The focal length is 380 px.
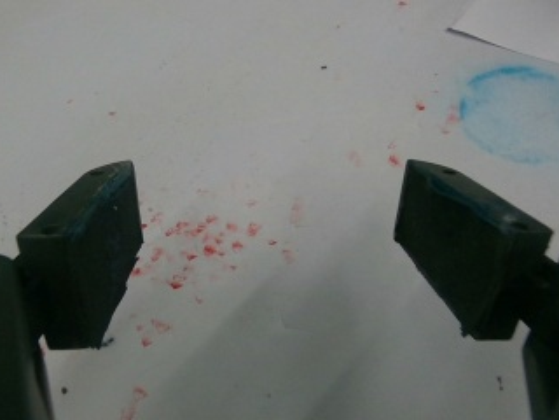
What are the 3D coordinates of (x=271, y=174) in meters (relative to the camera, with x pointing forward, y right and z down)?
(0.152, -0.003, -0.014)

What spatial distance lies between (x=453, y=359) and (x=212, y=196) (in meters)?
0.098

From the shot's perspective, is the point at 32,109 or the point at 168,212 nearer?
the point at 168,212

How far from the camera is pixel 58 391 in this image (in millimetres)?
119

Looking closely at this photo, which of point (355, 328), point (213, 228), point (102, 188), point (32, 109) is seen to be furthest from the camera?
point (32, 109)

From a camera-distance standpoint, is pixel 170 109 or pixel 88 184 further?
pixel 170 109

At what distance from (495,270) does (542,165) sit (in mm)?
83

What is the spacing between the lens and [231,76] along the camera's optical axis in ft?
0.609

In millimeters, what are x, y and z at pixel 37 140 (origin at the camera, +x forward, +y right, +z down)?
(183, -123, -35)

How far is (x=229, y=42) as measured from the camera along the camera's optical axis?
0.200 m

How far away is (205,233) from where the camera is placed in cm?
14.2

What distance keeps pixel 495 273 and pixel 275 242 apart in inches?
2.91

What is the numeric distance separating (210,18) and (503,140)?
16.3 cm

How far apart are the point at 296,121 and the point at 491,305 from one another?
0.355 feet

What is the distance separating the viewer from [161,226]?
14.6 cm

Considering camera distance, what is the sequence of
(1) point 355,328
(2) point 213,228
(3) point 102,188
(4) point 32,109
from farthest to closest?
(4) point 32,109 → (2) point 213,228 → (1) point 355,328 → (3) point 102,188

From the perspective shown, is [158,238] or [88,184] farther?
[158,238]

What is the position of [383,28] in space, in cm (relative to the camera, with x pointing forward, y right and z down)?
(18.7, 5.0, -8.8)

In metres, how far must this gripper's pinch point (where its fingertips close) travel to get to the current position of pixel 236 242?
0.037

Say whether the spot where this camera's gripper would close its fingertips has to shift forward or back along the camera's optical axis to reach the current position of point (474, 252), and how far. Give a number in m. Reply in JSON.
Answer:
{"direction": "back", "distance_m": 0.026}

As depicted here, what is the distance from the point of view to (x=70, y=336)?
0.241ft

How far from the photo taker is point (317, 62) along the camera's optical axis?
182 millimetres

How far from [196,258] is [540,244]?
0.334ft

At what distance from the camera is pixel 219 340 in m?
0.121

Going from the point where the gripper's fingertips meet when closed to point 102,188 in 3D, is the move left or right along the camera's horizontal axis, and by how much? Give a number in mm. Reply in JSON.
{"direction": "left", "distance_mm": 37}

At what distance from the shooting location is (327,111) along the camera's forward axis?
0.165 metres

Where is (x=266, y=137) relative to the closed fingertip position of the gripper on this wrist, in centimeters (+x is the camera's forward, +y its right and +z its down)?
(5.4, -0.2, -2.6)
